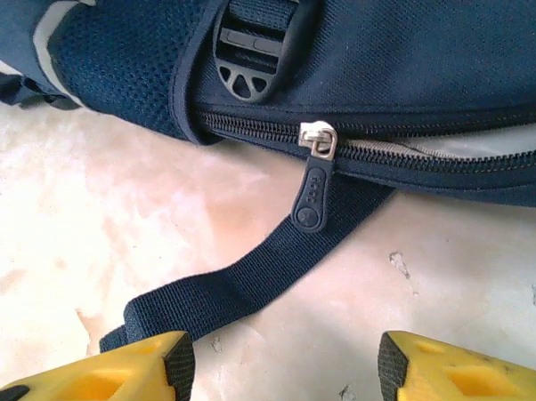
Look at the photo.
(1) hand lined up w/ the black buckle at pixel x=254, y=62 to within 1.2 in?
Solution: No.
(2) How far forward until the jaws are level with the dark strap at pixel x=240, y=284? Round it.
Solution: 2 in.
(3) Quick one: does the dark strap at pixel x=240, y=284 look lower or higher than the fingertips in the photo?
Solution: Higher.
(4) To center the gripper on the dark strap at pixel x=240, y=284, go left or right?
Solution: Left.
